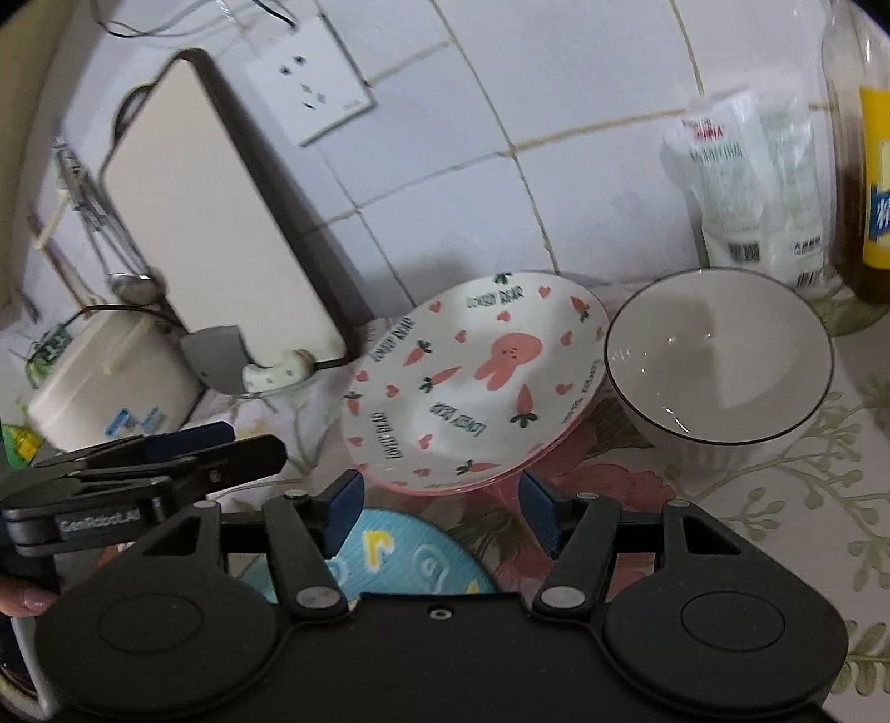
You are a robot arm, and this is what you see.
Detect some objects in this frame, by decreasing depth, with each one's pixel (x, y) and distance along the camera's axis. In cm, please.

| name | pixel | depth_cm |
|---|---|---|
| metal ladle | [147, 289] | 43.2 |
| white rice cooker | [121, 376] | 42.5 |
| white cutting board | [186, 196] | 33.4 |
| white bunny print plate | [472, 386] | 29.8 |
| white wall socket | [307, 80] | 24.6 |
| blue round plate | [390, 551] | 20.3 |
| white bowl | [718, 369] | 20.0 |

